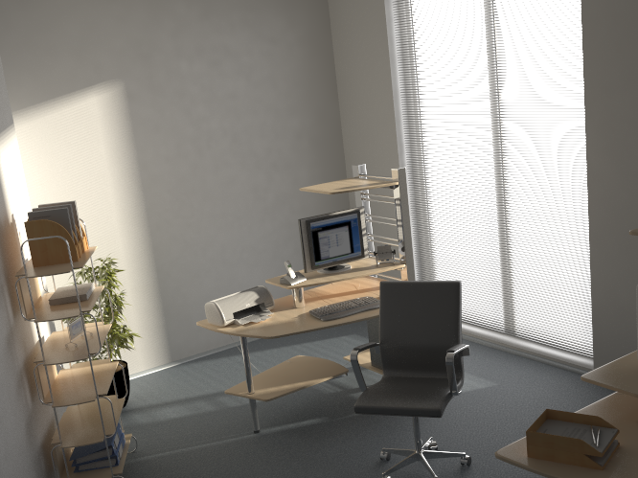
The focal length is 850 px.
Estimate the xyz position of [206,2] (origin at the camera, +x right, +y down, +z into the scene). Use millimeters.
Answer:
(-890, -1885, 6944)

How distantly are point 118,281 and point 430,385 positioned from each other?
263cm

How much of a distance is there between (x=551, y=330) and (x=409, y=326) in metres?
1.76

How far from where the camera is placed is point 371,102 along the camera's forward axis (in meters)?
7.34

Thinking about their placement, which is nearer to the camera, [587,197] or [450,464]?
[450,464]

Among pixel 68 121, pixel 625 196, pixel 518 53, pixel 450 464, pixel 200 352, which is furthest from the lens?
pixel 200 352

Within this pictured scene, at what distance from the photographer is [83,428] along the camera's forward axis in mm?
5079

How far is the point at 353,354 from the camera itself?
4.64m

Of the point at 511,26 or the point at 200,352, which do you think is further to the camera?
the point at 200,352

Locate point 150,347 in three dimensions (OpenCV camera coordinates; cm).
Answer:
(-136, 88, 701)

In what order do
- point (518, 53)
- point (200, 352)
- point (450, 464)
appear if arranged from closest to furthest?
point (450, 464) → point (518, 53) → point (200, 352)

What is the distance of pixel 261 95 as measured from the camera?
7.31m

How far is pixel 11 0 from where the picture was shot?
20.2 feet

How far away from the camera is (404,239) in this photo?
5.93 metres

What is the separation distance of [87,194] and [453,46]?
3026 millimetres

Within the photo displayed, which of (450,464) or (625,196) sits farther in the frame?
(625,196)

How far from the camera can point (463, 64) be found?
6563 mm

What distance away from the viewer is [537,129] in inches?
238

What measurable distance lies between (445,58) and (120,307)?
3.09m

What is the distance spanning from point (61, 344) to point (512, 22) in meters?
3.74

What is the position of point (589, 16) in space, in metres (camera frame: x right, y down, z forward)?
(1.70, -1.39, 5.26)

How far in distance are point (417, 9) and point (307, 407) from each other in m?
3.19

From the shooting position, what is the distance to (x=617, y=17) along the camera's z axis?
509 cm
